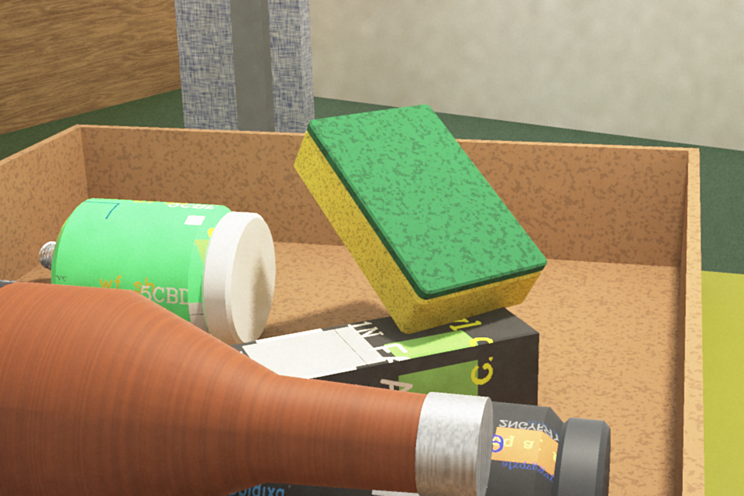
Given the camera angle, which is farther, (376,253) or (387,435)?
(376,253)

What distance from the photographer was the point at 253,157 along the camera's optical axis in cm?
73.8

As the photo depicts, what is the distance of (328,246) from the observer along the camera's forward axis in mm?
742

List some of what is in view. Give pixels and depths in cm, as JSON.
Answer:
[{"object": "sponge", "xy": [417, 216], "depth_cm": 52.4}]

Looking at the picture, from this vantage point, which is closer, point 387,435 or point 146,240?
point 387,435

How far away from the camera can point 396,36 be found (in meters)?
4.550

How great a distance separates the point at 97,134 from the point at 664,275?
0.374 metres

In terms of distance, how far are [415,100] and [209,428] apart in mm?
4311

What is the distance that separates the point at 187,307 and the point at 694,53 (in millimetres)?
3584

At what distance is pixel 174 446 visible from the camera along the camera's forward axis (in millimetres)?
327

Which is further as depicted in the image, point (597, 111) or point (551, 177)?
point (597, 111)

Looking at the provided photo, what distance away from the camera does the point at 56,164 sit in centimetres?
73.7

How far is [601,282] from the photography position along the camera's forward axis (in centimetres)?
67.1

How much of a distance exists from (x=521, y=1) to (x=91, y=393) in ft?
13.207

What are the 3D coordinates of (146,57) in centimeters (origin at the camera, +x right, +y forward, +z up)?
(-95.8, 491.7, 81.0)

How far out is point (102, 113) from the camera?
467.0 centimetres

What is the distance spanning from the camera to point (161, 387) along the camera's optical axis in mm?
328

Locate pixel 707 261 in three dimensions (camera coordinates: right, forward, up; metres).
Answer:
(0.838, 2.888, -0.034)
